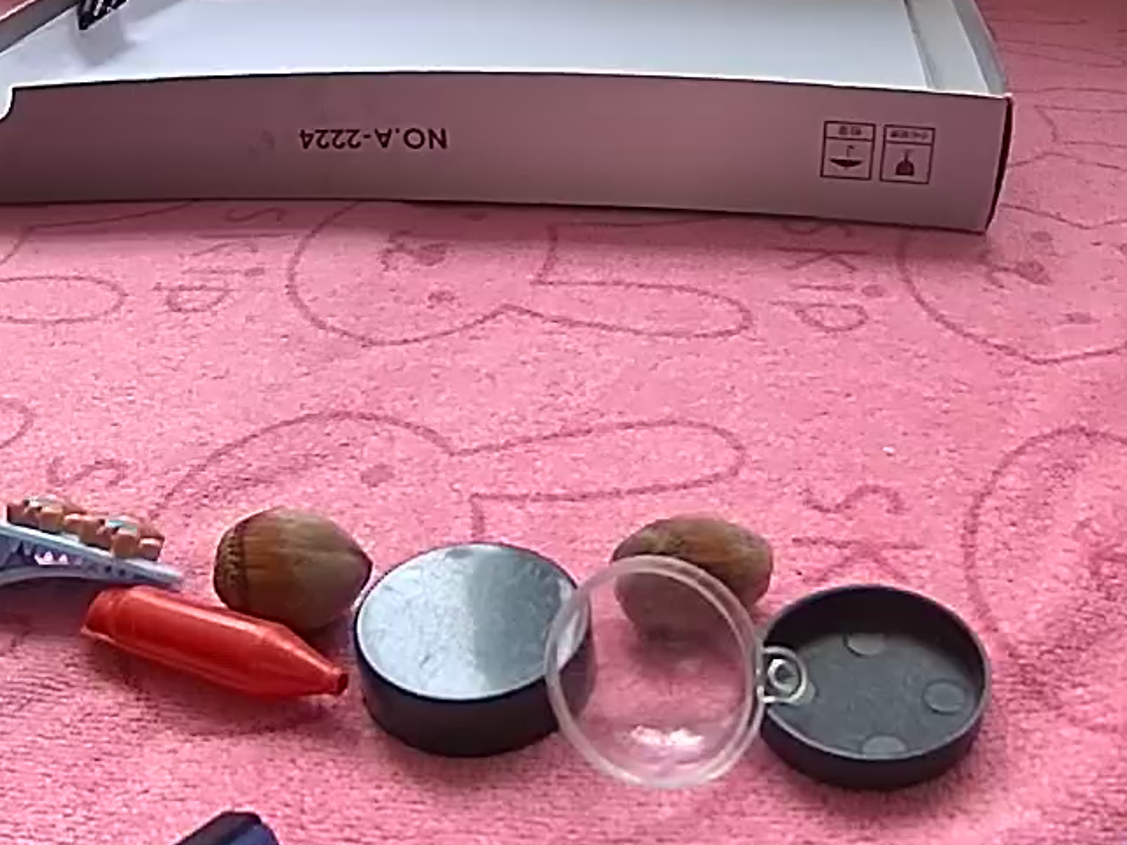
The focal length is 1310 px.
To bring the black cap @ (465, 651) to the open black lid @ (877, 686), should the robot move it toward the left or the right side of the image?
Right.

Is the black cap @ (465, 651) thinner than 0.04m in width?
Yes.

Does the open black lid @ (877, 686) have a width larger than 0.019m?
Yes.

